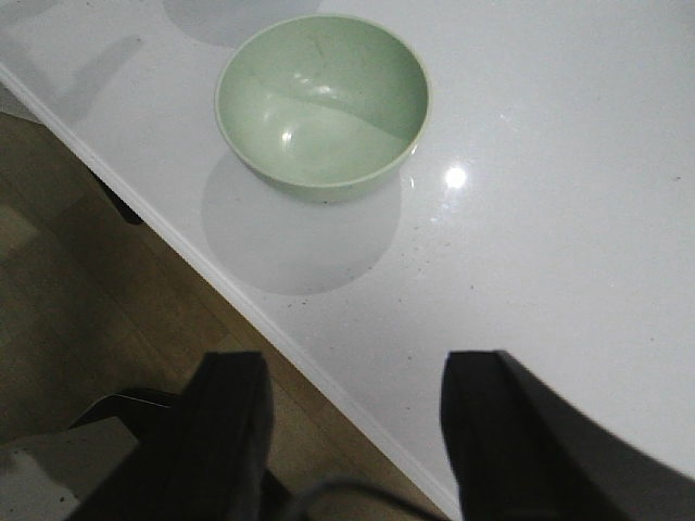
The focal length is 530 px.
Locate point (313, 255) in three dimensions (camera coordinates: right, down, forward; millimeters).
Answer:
(-20, 5, 355)

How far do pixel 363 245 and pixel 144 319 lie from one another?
0.93 meters

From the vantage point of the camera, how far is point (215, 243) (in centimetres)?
35.9

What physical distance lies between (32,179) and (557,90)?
4.168 feet

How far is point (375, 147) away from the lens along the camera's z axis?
37.1 cm

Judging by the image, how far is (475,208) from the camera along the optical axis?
14.54 inches

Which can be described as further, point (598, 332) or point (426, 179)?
point (426, 179)

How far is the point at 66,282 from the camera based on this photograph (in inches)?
46.97

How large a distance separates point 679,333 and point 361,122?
0.808 ft

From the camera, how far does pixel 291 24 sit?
1.167 ft

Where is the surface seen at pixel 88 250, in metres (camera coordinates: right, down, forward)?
(-0.580, 0.005, 1.222)

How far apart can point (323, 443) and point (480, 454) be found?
3.327 ft

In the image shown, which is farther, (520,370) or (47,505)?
(47,505)

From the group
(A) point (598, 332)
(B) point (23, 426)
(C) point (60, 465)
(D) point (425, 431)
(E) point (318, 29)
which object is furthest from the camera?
(B) point (23, 426)

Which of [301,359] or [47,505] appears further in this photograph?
[47,505]

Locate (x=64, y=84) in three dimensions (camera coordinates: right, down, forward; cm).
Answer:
(-21.3, -12.5, 41.2)

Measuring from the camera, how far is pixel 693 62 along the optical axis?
1.388 ft

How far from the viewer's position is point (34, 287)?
1.19m

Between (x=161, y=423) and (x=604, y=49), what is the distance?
17.89 inches

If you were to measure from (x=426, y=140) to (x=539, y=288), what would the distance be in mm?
132

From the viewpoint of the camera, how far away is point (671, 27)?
438 millimetres

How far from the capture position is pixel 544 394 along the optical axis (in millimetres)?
89

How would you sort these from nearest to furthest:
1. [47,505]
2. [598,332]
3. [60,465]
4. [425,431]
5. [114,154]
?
[425,431], [598,332], [114,154], [47,505], [60,465]
